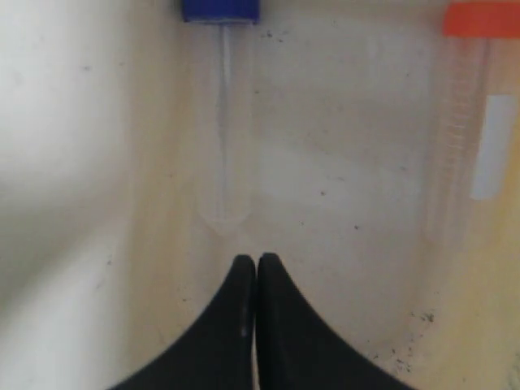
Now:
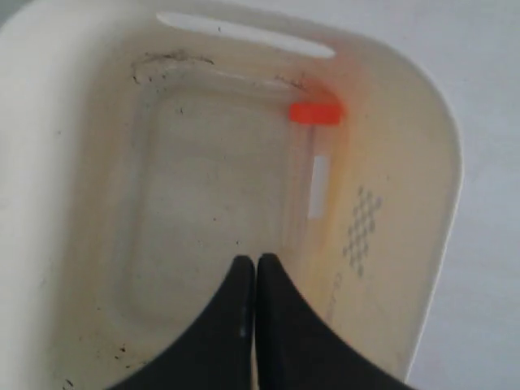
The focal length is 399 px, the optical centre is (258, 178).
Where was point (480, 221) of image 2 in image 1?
out of view
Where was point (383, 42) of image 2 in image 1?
out of view
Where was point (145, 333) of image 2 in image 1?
hidden
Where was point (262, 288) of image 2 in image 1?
on the gripper
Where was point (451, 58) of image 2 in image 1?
out of view
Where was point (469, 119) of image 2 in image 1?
out of view
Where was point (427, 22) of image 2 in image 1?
out of view
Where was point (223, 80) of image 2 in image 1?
out of view
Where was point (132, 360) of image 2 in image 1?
hidden
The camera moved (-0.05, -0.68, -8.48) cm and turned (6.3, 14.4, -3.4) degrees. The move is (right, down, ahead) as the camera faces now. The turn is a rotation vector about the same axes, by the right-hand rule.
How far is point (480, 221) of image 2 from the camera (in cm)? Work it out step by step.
In image 1: out of view, so can't triangulate
Depth: about 30.5 cm
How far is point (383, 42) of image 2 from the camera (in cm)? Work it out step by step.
In image 1: out of view, so can't triangulate
Depth: about 28.0 cm
